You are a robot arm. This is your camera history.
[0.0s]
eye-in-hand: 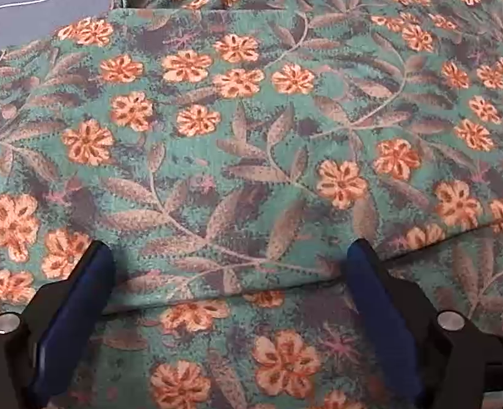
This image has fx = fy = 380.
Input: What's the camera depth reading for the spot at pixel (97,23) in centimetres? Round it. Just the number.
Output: 16
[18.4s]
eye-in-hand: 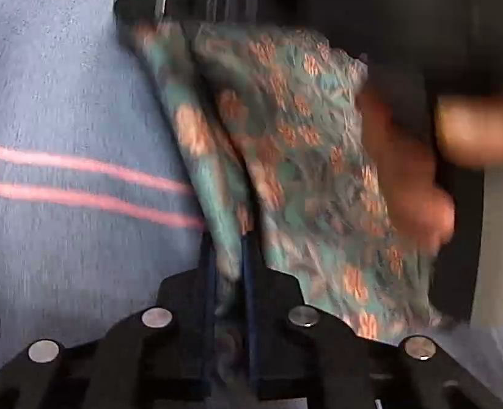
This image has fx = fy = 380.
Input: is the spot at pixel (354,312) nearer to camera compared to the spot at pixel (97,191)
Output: no
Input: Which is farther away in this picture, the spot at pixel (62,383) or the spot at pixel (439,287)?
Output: spot at pixel (439,287)
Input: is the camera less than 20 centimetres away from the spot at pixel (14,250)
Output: yes
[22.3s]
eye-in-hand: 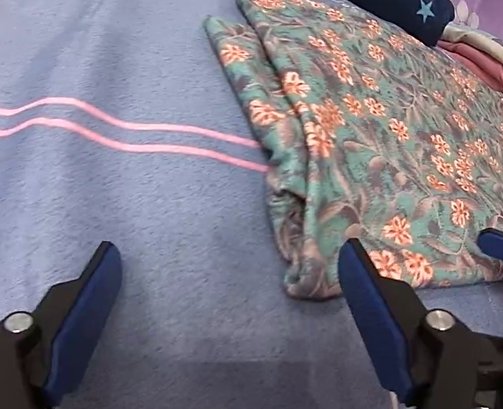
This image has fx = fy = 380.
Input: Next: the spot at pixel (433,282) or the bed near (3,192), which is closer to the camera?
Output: bed near (3,192)
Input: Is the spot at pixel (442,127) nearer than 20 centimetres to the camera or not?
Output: no
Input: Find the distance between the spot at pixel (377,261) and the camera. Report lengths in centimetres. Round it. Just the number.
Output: 16
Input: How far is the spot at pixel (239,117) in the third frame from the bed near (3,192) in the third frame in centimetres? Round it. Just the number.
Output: 12
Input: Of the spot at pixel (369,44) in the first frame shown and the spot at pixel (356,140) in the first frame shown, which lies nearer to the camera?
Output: spot at pixel (356,140) in the first frame shown
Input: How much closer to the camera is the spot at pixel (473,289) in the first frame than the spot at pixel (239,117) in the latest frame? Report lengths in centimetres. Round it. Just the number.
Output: 8
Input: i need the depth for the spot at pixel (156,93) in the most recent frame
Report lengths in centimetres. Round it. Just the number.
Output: 18
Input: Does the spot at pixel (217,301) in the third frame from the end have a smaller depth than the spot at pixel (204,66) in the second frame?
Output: yes
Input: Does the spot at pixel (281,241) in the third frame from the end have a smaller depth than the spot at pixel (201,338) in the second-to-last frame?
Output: no
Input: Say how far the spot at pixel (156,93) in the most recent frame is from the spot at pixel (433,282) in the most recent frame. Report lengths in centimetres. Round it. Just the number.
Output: 17
